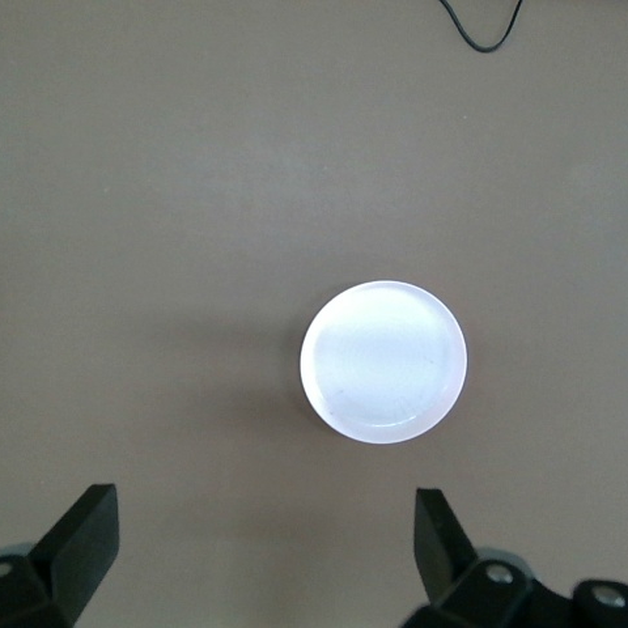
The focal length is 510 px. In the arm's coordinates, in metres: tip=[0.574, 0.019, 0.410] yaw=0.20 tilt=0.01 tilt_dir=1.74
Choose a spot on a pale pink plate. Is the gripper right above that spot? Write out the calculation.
Pale pink plate: pixel (382, 363)
Spot straight below the gripper: (290, 330)
Offset right in the image ≈ 0.104 m
Offset up in the image ≈ -0.037 m
Image right, in the arm's axes = (cos(yaw), sin(yaw)) = (cos(0.20), sin(0.20)) = (0.980, 0.199)
Image up, in the arm's axes = (-sin(yaw), cos(yaw)) = (-0.199, 0.980)
Move = offset right · image right + offset up · image up = 0.104 · (0.980, 0.199) + (-0.037) · (-0.199, 0.980) = (0.109, -0.016) m
New position = tip + move = (0.574, 0.019) + (0.109, -0.016) = (0.683, 0.003) m
Length of the move = √(0.109² + (-0.016)²) = 0.110 m
Lined up (within 0.02 m)? 0.110 ≥ 0.02, so no
